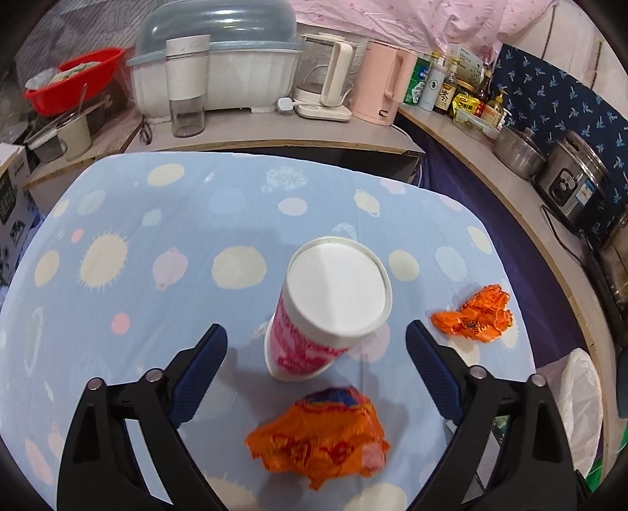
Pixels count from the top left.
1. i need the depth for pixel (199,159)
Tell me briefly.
In this image, the depth of pixel (199,159) is roughly 280 mm.
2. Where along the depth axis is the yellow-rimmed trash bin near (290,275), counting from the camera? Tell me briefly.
This photo doesn't show any yellow-rimmed trash bin.
